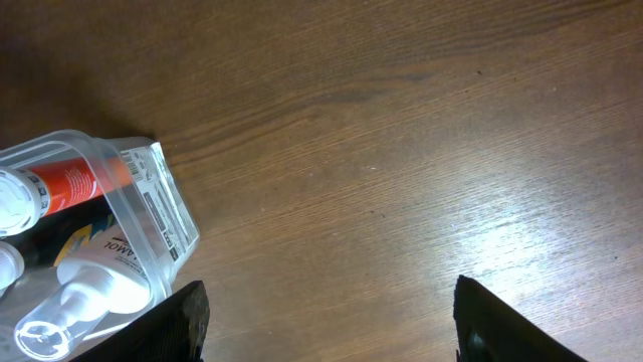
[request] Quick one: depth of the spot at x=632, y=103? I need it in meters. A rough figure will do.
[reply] 0.28 m
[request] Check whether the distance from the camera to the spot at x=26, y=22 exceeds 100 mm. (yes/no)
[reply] yes
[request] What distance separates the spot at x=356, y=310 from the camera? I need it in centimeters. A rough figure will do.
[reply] 33 cm
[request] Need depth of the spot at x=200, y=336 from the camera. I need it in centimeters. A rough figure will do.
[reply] 9 cm
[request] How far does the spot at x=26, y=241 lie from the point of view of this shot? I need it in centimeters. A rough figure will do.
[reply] 25 cm
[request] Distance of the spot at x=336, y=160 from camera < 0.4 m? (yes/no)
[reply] yes
